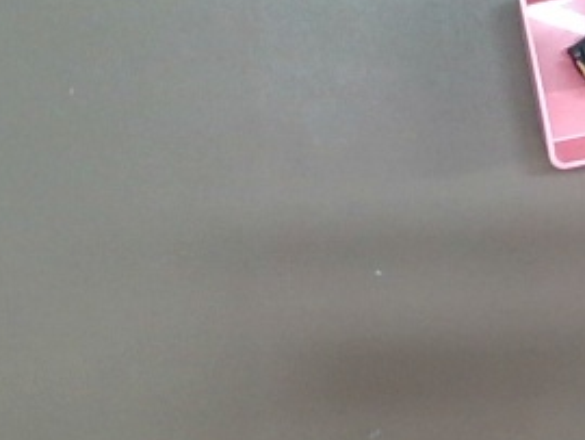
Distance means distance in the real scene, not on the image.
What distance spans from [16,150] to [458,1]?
0.302 meters

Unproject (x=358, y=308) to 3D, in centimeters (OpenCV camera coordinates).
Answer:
(4.5, 6.0, 56.2)

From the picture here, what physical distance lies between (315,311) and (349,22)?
0.621ft

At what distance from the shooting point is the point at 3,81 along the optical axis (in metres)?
0.575

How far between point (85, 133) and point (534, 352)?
1.079 feet

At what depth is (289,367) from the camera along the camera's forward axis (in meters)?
0.575

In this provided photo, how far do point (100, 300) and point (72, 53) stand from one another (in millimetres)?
162

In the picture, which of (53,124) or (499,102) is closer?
(499,102)

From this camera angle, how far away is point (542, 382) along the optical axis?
55.0 centimetres

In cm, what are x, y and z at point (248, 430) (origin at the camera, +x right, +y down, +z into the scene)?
(-2.9, 14.6, 58.5)

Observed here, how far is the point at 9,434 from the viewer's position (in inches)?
24.07

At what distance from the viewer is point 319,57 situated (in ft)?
1.781

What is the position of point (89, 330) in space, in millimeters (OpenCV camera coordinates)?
(-135, 76, 591)

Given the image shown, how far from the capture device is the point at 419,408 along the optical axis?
56.6cm

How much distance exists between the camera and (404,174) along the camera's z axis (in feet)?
1.788

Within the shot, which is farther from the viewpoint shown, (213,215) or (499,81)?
(213,215)

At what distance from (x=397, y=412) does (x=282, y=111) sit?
217 millimetres

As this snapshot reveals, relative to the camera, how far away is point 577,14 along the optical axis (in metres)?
0.512

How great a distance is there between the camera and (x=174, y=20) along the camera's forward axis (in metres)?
0.553

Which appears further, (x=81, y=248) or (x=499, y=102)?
(x=81, y=248)

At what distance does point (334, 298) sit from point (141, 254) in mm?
131
